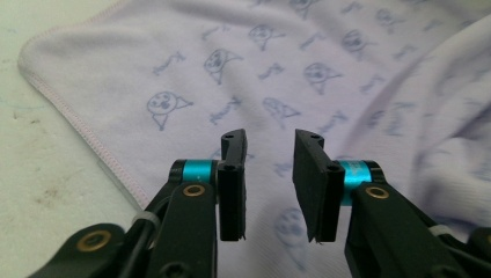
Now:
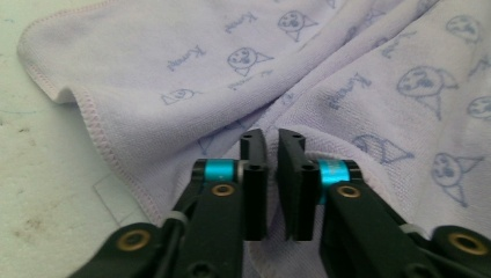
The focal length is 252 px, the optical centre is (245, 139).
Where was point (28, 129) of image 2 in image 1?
[38, 120]
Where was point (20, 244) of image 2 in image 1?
[42, 209]
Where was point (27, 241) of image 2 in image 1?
[47, 206]
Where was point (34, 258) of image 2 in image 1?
[54, 218]
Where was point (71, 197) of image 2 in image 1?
[79, 172]
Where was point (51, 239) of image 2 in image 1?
[66, 203]
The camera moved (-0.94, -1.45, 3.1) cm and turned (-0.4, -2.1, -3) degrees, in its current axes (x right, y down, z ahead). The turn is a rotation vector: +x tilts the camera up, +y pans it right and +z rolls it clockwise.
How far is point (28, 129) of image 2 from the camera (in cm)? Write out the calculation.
Same point in image 1: (38, 120)
Lens distortion: small
With the camera's turn undone = (38, 120) rotated by (0.4, 2.1, 3) degrees = (54, 109)
Shift in x = 54 − 28 = 26 px
Pixels from centre = 54 − 245 = -191 px
Depth = (focal length × move right − pixels from centre × move ahead) / shift = (252 × (-0.94) − (-191) × 3.1) / 26 = (-236.88 − (-592.1)) / 26 = 355.22 / 26 = 13.7 cm
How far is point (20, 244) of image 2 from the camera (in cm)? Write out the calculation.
Same point in image 1: (42, 209)
Lens distortion: small
With the camera's turn undone = (42, 209) rotated by (0.4, 2.1, 3) degrees = (54, 195)
Shift in y = 195 − 244 = -49 px
Pixels from centre = 195 − 139 = 56 px
Depth = (focal length × move down − pixels from centre × move ahead) / shift = (252 × (-1.45) − 56 × 3.1) / (-49) = (-365.4 − 173.6) / (-49) = -539 / (-49) = 11.0 cm
